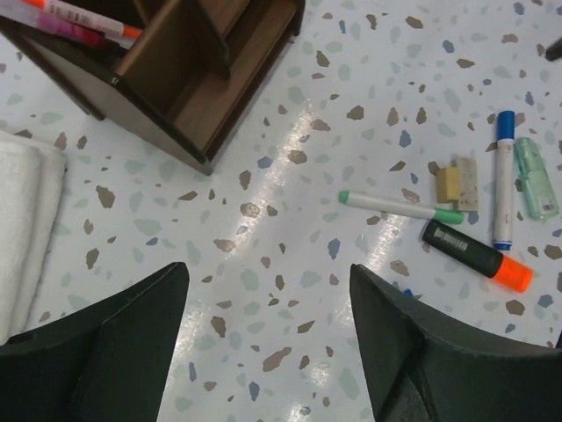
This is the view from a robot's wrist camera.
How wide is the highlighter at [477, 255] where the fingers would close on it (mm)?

25 mm.

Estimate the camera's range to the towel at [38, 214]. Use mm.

296 mm.

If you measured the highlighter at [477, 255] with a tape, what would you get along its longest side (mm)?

108 mm.

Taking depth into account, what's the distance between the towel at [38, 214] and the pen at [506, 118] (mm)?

457 mm.

